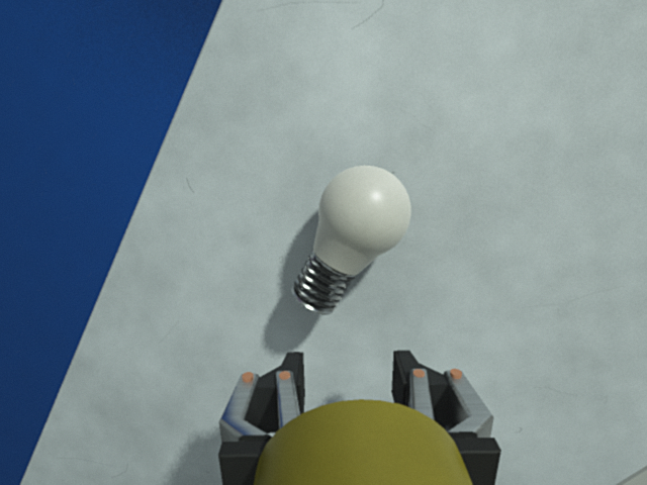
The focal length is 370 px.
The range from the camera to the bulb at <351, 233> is 16 centimetres.
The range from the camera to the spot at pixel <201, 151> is 21 centimetres.
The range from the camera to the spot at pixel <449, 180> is 19 centimetres.
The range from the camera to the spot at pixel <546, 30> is 16 centimetres.
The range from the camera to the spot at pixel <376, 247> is 16 centimetres.
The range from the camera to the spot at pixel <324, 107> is 19 centimetres.
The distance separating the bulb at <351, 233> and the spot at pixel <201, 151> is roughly 10 centimetres.
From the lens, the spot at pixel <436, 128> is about 18 centimetres away.
